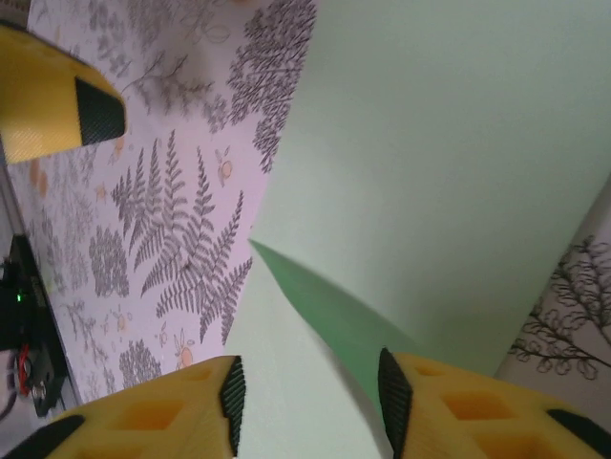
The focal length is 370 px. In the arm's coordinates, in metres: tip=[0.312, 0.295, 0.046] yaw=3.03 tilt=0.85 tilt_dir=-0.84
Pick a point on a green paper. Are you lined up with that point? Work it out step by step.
Green paper: pixel (355, 332)
Going straight down, the gripper lands at: (381, 346)
Error right in the picture ≈ -0.009 m
Error up in the picture ≈ 0.003 m
Picture right, in the arm's axes = (cos(yaw), sin(yaw)) = (cos(3.03), sin(3.03)) = (-0.994, 0.111)
Picture up, in the arm's axes = (-sin(yaw), cos(yaw)) = (-0.111, -0.994)
Move = error right · picture right + error up · picture up = -0.009 · (-0.994, 0.111) + 0.003 · (-0.111, -0.994) = (0.009, -0.004) m
Goal = tip + move = (0.312, 0.295) + (0.009, -0.004) = (0.321, 0.291) m
Length of the move = √(0.009² + (-0.004)²) = 0.010 m
Lined up (within 0.02 m)? 0.010 < 0.02, so yes
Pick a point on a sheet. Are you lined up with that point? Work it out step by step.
Sheet: pixel (138, 220)
Going straight down, the gripper lands at: (381, 346)
Error right in the picture ≈ -0.168 m
Error up in the picture ≈ 0.056 m
Picture right, in the arm's axes = (cos(yaw), sin(yaw)) = (cos(3.03), sin(3.03)) = (-0.994, 0.111)
Picture up, in the arm's axes = (-sin(yaw), cos(yaw)) = (-0.111, -0.994)
Move = error right · picture right + error up · picture up = -0.168 · (-0.994, 0.111) + 0.056 · (-0.111, -0.994) = (0.161, -0.074) m
Goal = tip + move = (0.312, 0.295) + (0.161, -0.074) = (0.473, 0.221) m
Length of the move = √(0.161² + (-0.074)²) = 0.177 m
Lined up (within 0.02 m)? 0.177 ≥ 0.02, so no
